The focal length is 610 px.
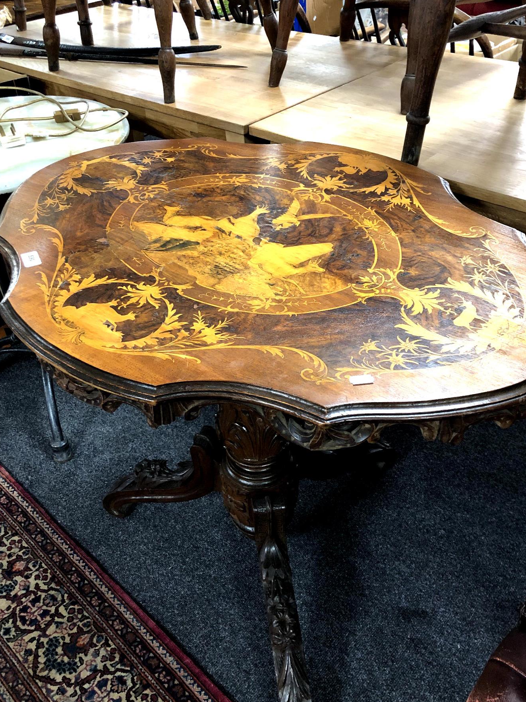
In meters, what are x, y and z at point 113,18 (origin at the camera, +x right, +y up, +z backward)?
(-0.82, 1.83, -3.35)

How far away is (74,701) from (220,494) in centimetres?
61

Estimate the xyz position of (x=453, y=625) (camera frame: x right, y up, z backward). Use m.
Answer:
(0.42, -0.61, -1.35)

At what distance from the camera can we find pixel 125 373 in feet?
2.89

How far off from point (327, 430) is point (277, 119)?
4.83 ft

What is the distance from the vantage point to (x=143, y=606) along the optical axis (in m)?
1.39

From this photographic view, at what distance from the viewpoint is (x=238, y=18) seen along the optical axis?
3351 mm

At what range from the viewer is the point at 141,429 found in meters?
1.88

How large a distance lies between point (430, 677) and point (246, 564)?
47 cm

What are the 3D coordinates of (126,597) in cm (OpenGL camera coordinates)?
(-31, -57, -140)

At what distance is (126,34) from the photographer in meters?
3.04

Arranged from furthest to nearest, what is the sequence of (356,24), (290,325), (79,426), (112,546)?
(356,24), (79,426), (112,546), (290,325)

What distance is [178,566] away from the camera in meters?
1.48

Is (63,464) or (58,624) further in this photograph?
(63,464)

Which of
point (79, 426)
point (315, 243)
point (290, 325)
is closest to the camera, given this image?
point (290, 325)

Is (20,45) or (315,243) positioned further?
(20,45)

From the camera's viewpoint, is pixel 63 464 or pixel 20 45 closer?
pixel 63 464

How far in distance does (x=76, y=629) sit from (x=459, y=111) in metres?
1.94

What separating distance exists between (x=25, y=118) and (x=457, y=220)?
1334 millimetres

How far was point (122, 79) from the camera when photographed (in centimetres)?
247

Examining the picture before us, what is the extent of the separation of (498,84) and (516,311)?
1682 millimetres

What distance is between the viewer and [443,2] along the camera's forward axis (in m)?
1.41

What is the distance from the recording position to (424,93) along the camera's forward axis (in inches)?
61.3
